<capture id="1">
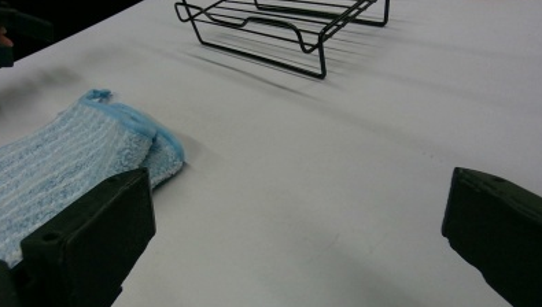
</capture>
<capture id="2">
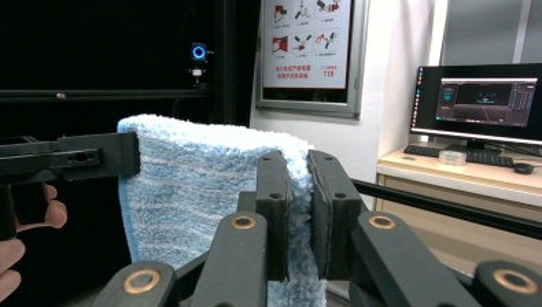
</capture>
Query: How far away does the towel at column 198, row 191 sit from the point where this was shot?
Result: 15.2 cm
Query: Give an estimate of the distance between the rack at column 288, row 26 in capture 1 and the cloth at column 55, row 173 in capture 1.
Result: 26.5 cm
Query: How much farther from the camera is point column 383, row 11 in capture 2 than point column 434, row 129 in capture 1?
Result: 102.6 cm
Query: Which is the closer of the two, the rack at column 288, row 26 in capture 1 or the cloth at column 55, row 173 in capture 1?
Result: the cloth
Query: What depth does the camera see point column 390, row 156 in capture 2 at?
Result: 137.9 cm
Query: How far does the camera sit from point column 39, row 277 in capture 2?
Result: 122.8 cm
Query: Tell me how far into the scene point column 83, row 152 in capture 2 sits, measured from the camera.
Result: 15.7 cm
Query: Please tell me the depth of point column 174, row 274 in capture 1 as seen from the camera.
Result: 16.6 cm
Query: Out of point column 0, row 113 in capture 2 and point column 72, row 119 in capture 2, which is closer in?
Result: point column 0, row 113 in capture 2
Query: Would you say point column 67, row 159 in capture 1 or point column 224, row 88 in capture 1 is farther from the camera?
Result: point column 224, row 88 in capture 1
